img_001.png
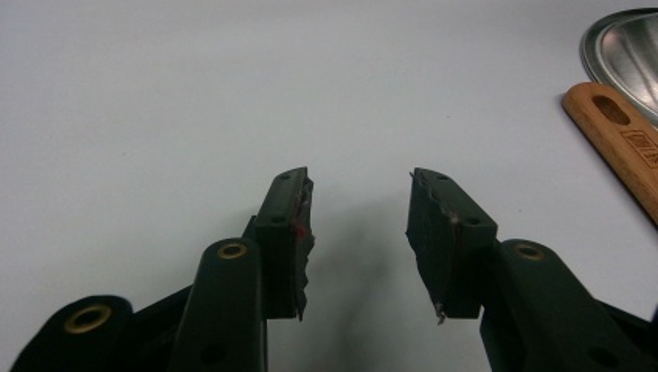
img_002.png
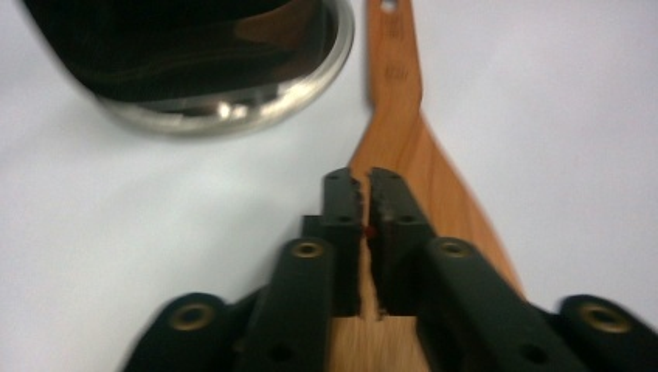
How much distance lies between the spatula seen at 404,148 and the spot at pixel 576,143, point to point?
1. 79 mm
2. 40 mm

1.

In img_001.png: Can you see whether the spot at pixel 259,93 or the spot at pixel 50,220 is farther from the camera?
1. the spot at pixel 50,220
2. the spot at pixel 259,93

2.

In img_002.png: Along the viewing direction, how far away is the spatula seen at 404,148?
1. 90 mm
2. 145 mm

2.

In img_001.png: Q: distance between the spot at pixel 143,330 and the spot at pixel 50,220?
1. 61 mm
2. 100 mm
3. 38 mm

2.

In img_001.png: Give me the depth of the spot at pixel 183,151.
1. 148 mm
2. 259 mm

1.

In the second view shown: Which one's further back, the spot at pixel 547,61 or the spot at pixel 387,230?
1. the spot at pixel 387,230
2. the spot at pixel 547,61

2.

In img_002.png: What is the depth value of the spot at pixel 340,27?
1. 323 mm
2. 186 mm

2.

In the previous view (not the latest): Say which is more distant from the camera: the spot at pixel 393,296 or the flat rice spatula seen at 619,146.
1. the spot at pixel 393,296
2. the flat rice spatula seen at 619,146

2.

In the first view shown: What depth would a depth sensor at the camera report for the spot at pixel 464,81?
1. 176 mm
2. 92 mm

1.

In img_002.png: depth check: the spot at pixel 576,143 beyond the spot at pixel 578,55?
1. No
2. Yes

1.

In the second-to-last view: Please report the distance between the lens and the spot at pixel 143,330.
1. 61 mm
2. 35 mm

1.

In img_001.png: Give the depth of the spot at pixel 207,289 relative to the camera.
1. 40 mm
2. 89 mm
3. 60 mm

3.

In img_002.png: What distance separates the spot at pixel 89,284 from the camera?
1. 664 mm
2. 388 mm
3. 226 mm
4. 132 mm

4.

